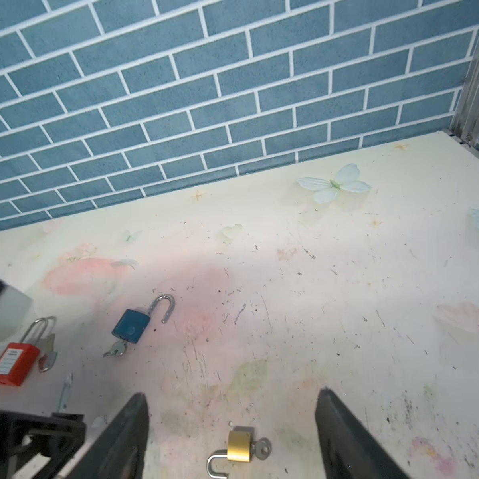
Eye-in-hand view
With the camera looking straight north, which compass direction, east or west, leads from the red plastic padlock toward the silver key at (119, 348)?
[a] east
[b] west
[a]
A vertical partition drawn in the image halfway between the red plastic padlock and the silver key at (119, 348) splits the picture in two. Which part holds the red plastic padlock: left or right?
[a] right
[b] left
[b]
